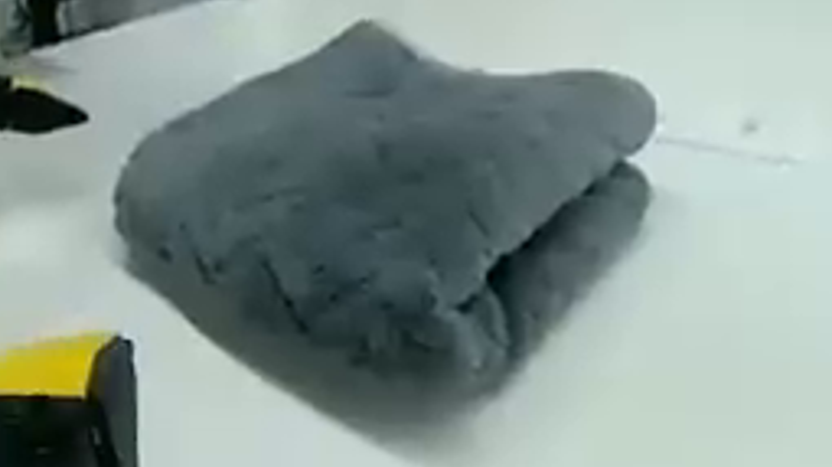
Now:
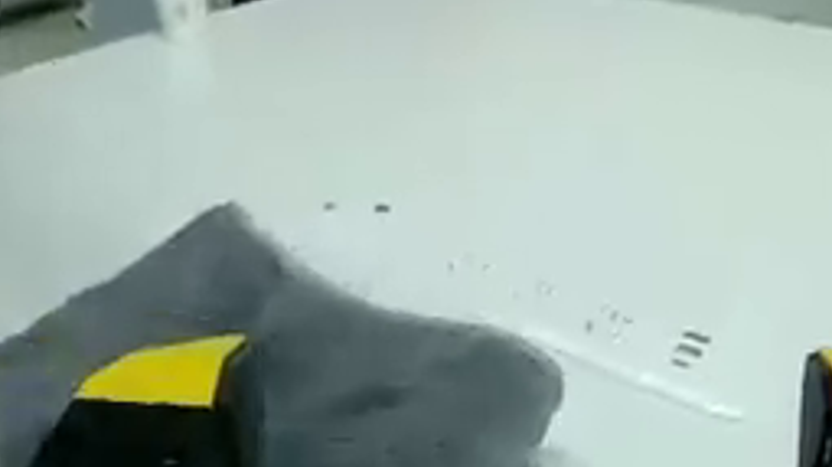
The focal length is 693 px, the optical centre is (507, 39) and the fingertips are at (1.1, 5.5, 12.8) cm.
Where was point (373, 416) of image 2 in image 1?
[507, 104]
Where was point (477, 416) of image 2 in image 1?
[595, 98]
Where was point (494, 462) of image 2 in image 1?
[613, 133]
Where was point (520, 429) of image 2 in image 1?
[629, 114]
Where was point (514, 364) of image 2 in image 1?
[618, 81]
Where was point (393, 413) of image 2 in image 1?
[523, 100]
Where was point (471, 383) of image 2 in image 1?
[585, 87]
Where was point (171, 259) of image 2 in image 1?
[325, 58]
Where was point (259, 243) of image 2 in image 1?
[397, 40]
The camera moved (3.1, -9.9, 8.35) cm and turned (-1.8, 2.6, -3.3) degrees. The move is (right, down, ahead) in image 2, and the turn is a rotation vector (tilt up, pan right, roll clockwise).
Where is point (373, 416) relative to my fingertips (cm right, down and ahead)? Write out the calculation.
Match in image 1: (507, 104)
Lens distortion: too large to triangulate
Depth ≈ 18.6 cm
Right of the camera ≈ -4.1 cm
Down from the camera ≈ 11.5 cm
Offset = (right, down, depth) − fingertips = (-4.1, 11.5, 18.6) − (1.1, 5.5, 12.8) = (-5.2, 6.0, 5.8) cm
If I closed now, would that point be between the fingertips? no
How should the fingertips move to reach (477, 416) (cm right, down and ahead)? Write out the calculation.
Match in image 1: (595, 98)
Lens distortion: too large to triangulate
Depth ≈ 19.1 cm
Right of the camera ≈ -0.9 cm
Down from the camera ≈ 11.6 cm
Offset = (right, down, depth) − fingertips = (-0.9, 11.6, 19.1) − (1.1, 5.5, 12.8) = (-2.0, 6.1, 6.3) cm
If I closed now, would that point be between the fingertips? no
